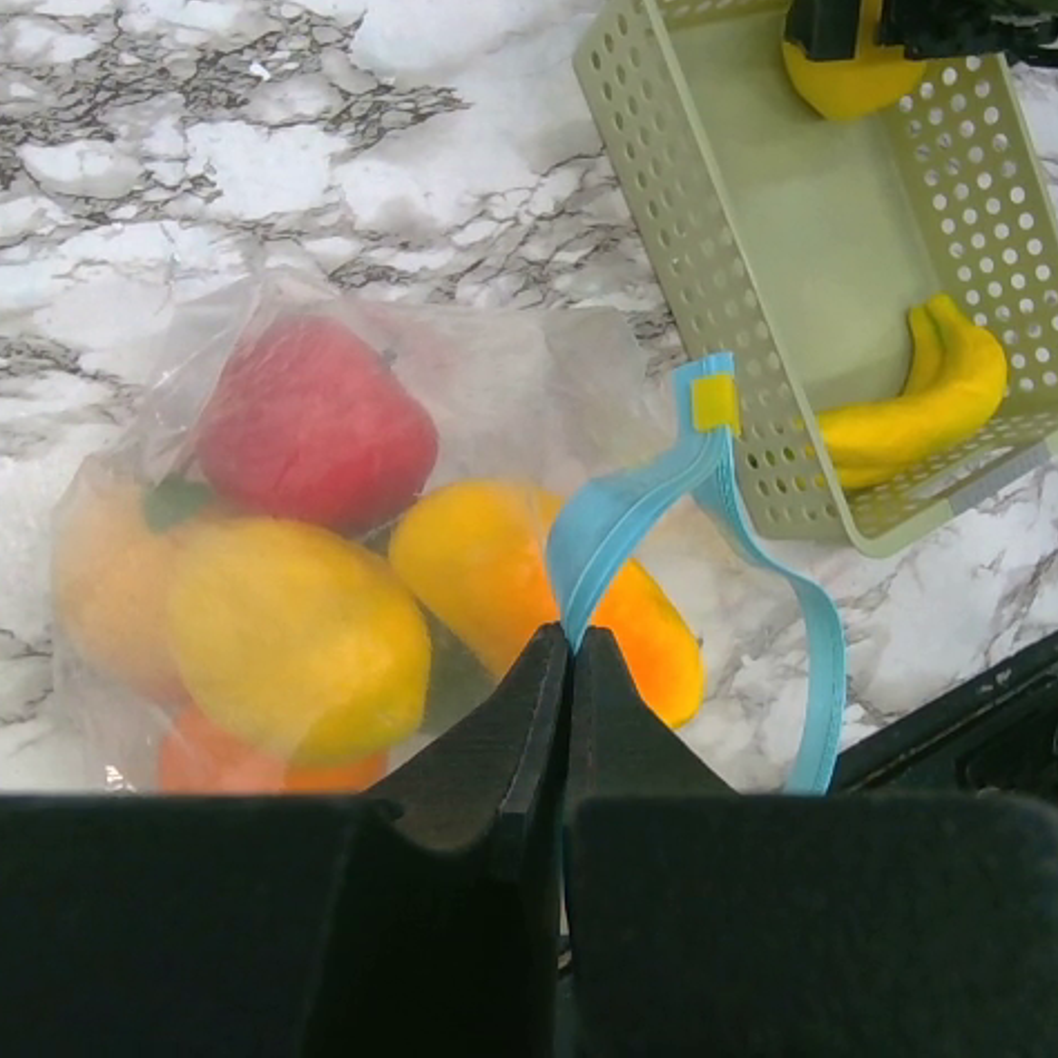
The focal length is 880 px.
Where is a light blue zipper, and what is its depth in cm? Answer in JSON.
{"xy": [597, 532], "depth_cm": 13.8}
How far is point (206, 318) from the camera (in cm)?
35.7
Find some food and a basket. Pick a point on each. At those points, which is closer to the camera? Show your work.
Food: at (300, 639), depth: about 24.6 cm
Basket: at (795, 231), depth: about 49.1 cm
Compare the depths: 24.6 < 49.1
Closer: food
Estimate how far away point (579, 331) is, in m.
0.431
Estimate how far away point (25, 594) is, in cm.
32.5
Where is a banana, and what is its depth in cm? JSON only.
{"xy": [880, 438], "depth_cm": 43.1}
